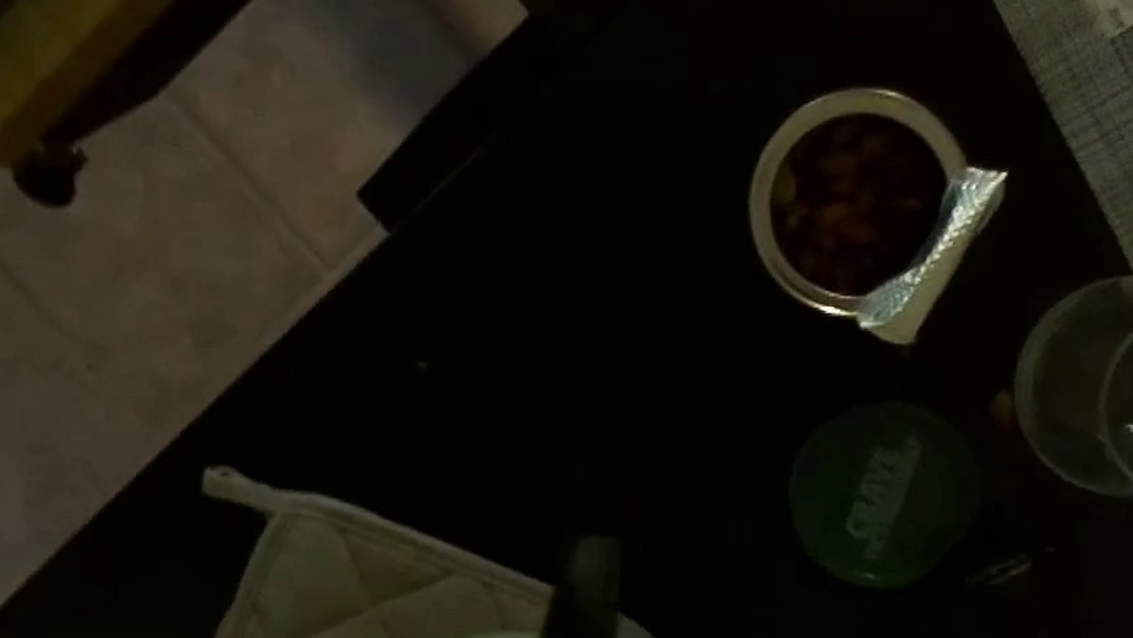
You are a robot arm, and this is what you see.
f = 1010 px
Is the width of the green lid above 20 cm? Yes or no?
no
